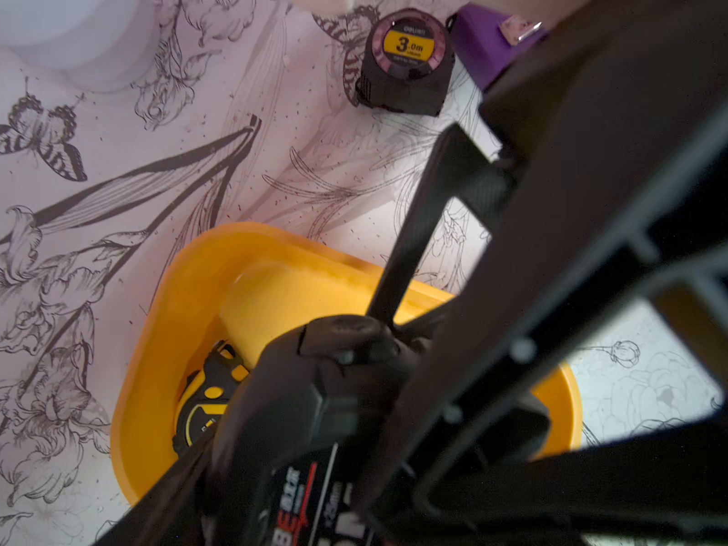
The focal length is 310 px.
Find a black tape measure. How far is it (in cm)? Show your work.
Position in the image: (407, 69)
Edge pixels: (365, 51), (451, 72)
Apparent size = √((451 - 365)² + (72 - 51)²) = 89 px
Actual size ≈ 5.9 cm
Depth = focal length × actual size / apparent size = 310 × 5.9 / 89 = 20.6 cm
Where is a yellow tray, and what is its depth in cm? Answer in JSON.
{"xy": [252, 279], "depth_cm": 22.7}
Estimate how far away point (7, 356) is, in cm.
23.3
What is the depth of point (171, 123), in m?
0.245
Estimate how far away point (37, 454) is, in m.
0.228
